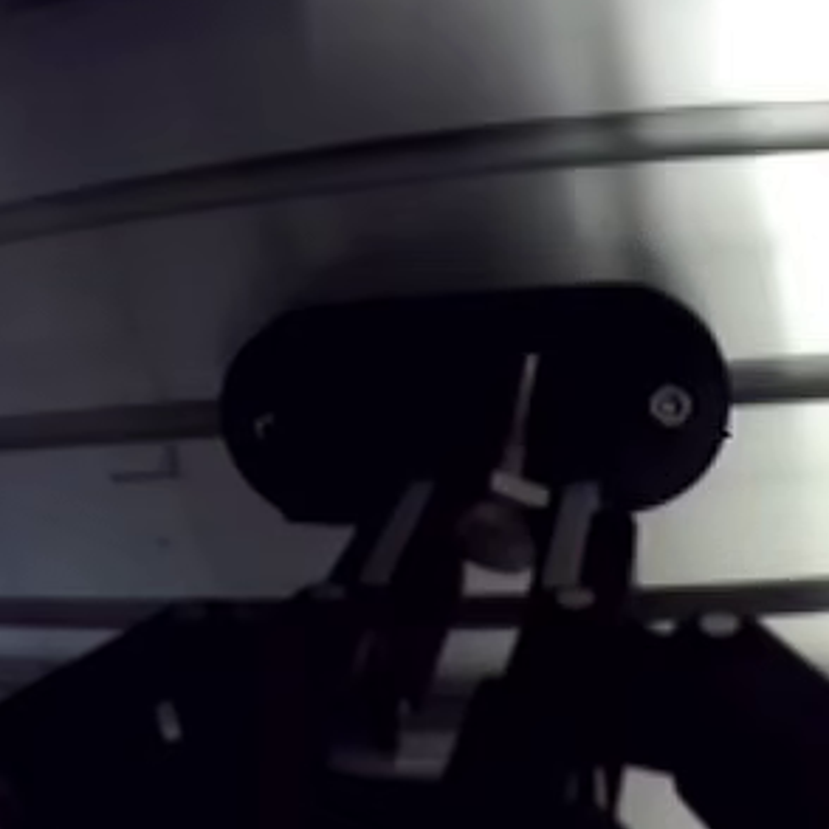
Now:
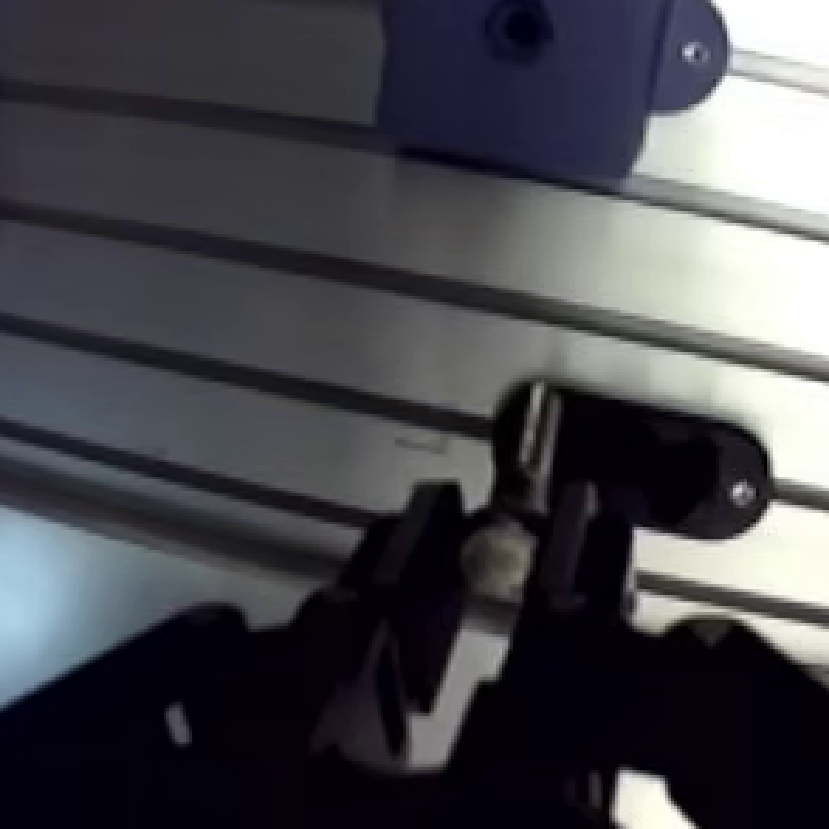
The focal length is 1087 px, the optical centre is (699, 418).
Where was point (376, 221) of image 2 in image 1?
out of view
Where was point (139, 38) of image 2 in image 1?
out of view
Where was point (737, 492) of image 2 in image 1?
[662, 405]
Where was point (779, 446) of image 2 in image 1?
[722, 304]
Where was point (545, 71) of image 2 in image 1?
out of view
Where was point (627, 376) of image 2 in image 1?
[412, 255]
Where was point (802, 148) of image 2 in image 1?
out of view
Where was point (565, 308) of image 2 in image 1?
[286, 175]
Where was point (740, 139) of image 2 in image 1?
out of view
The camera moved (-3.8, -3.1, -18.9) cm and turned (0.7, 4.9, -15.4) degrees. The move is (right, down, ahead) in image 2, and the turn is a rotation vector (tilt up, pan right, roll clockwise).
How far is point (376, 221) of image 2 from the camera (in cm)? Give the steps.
Same point in image 1: out of view, so can't triangulate
Estimated depth ≈ 37.2 cm
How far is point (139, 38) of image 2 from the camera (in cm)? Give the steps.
Same point in image 1: out of view, so can't triangulate
Estimated depth ≈ 34.7 cm
